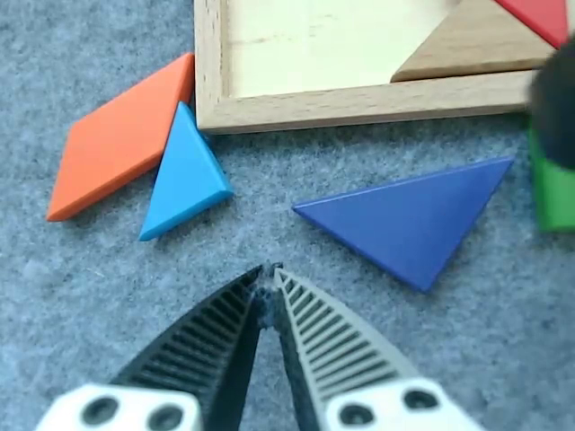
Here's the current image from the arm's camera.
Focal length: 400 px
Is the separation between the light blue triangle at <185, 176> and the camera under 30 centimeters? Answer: Yes.
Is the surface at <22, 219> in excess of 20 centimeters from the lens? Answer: No.
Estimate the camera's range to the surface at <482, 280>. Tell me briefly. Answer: The surface at <482, 280> sits about 12.3 centimeters away.
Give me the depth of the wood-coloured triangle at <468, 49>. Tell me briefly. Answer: The depth is 12.0 centimeters.
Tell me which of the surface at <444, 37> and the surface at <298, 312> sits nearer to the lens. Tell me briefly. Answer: The surface at <298, 312> is in front.
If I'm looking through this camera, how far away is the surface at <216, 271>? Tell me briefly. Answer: It's roughly 13.8 centimeters from the lens.
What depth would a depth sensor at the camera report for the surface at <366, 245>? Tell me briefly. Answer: The surface at <366, 245> sits about 12.1 centimeters away.
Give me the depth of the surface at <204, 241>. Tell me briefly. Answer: That's 13.9 centimeters.
